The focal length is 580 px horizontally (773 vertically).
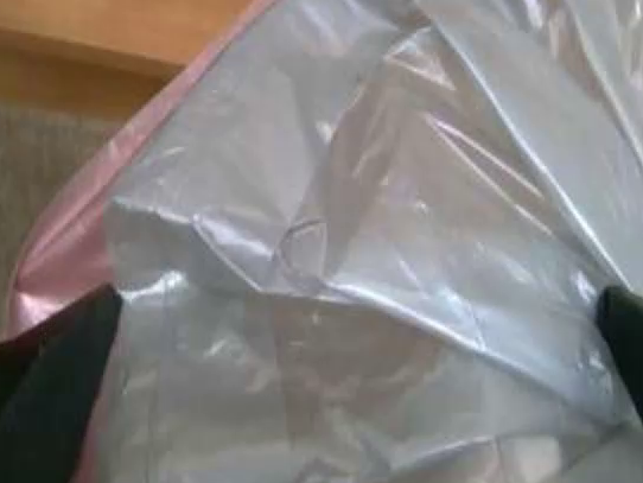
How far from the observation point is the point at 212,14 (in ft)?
1.337

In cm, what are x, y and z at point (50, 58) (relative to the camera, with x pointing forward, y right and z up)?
(38.2, -18.0, 9.1)

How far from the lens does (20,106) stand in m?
0.409

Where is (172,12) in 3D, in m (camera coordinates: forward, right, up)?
(0.398, -0.102, 0.117)

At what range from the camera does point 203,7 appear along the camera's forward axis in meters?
0.407

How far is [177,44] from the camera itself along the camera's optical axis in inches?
15.35

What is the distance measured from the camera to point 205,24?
40.2 centimetres

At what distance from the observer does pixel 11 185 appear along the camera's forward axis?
0.387m

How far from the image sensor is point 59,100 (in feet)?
1.332

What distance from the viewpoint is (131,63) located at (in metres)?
0.380

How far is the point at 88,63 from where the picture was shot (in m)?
0.385

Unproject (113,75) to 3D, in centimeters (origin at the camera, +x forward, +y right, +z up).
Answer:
(39.2, -14.1, 8.4)
